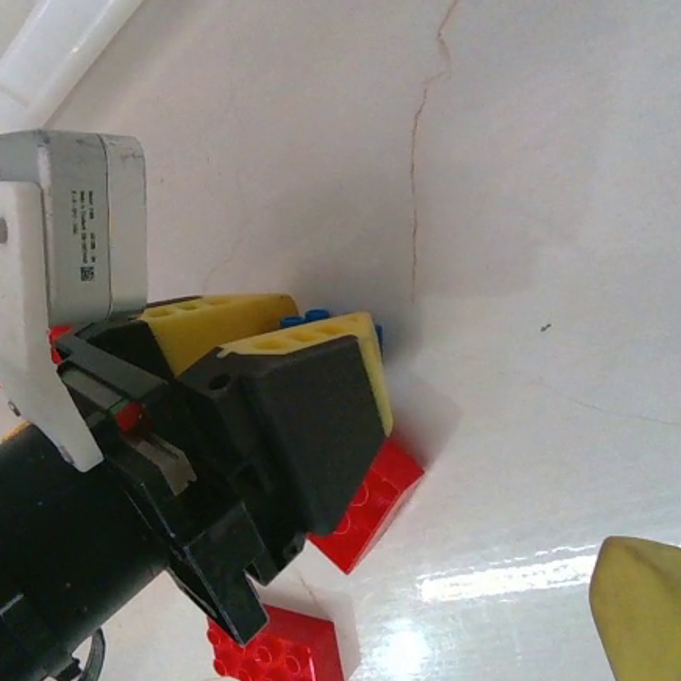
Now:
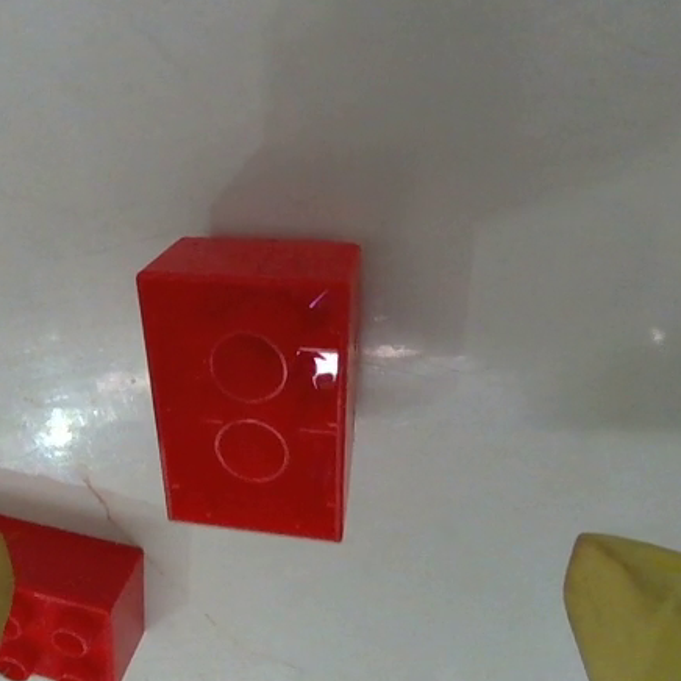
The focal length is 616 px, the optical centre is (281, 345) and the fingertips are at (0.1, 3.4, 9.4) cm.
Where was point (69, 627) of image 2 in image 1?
[293, 656]
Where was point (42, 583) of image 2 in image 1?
[282, 634]
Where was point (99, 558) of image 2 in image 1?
[310, 624]
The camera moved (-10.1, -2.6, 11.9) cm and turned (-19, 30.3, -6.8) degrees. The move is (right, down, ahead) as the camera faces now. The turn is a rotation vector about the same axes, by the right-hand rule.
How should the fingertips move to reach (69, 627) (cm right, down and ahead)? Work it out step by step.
Match in image 1: (293, 656)
Lens distortion: small
Without the rotation = (293, 656) rotated by (19, -30.3, 6.8) degrees = (-75, 431)
Disparity in y = 431 - 627 = -196 px
Pixels from centre = 431 - 345 = 86 px
Depth = (focal length * move down - pixels from centre * move ahead) / disparity = (616 * (-2.6) - 86 * 11.9) / (-196) = (-1601.6 - 1023.4) / (-196) = -2625 / (-196) = 13.4 cm
Right of the camera = (x - centre x) * depth / focal length = (69 - 281) * 13.4 / 616 = -4.6 cm
Down from the camera = (y - centre y) * depth / focal length = (627 - 345) * 13.4 / 616 = 6.1 cm
Offset = (right, down, depth) - fingertips = (-4.6, 6.1, 13.4) - (0.1, 3.4, 9.4) = (-4.7, 2.7, 4.0) cm
Is that point where the fingertips would close? no
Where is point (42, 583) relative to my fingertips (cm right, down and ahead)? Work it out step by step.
Match in image 1: (282, 634)
Lens distortion: small
Without the rotation = (282, 634) rotated by (19, -30.3, 6.8) degrees = (-88, 411)
Disparity in y = 411 - 583 = -172 px
Pixels from centre = 411 - 345 = 66 px
Depth = (focal length * move down - pixels from centre * move ahead) / disparity = (616 * (-2.6) - 66 * 11.9) / (-172) = (-1601.6 - 785.4) / (-172) = -2387 / (-172) = 13.9 cm
Right of the camera = (x - centre x) * depth / focal length = (42 - 281) * 13.9 / 616 = -5.4 cm
Down from the camera = (y - centre y) * depth / focal length = (583 - 345) * 13.9 / 616 = 5.4 cm
Offset = (right, down, depth) - fingertips = (-5.4, 5.4, 13.9) - (0.1, 3.4, 9.4) = (-5.5, 2.0, 4.5) cm
Is that point where the fingertips would close? no
